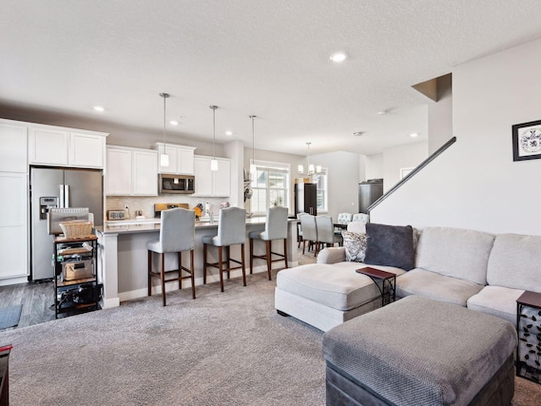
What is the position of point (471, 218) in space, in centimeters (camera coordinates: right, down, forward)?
(208, 16, 291)

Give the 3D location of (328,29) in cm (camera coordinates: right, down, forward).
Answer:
(48, -144, 235)

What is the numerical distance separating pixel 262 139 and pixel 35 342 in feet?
16.7

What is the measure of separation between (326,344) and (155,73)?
3137 millimetres

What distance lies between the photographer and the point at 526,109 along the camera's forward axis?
2.58m

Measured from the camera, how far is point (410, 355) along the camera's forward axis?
4.34ft

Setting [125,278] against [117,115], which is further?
[117,115]

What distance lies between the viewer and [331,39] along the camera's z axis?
2487mm

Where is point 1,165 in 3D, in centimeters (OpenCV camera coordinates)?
(-384, -53, 405)

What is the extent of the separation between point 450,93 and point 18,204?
251 inches

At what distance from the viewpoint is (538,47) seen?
8.21 feet

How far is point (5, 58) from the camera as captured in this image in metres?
2.76

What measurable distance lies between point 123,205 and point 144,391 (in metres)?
4.44

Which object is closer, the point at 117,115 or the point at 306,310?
the point at 306,310

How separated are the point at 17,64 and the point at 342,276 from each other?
386 centimetres

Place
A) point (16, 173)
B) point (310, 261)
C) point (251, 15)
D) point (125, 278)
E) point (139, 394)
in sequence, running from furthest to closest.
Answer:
point (310, 261), point (16, 173), point (125, 278), point (251, 15), point (139, 394)

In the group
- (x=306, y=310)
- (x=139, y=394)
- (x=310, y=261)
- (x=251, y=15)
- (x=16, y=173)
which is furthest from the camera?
(x=310, y=261)

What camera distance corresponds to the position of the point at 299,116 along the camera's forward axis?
4.70m

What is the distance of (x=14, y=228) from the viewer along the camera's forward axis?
4.14 m

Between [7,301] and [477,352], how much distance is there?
4.73 meters

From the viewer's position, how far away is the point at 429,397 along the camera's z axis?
119cm

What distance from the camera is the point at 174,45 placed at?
2.57 metres

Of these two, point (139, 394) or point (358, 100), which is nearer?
point (139, 394)
